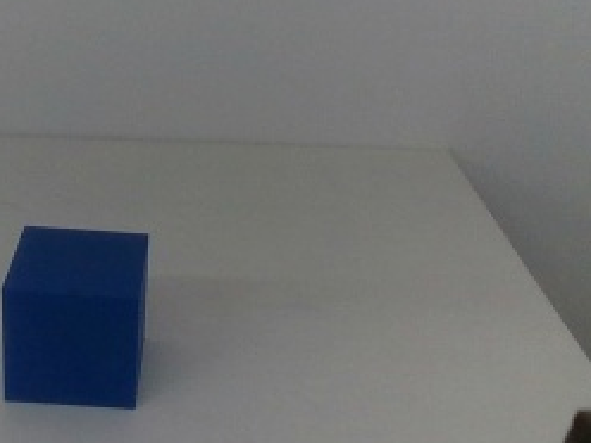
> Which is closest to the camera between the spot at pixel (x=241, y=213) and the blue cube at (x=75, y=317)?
The blue cube at (x=75, y=317)
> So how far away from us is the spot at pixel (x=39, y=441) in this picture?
39.0cm
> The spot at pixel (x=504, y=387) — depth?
46.8cm
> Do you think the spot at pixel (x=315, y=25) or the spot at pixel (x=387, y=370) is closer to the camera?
The spot at pixel (x=387, y=370)
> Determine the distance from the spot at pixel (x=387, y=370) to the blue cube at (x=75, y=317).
14.3cm
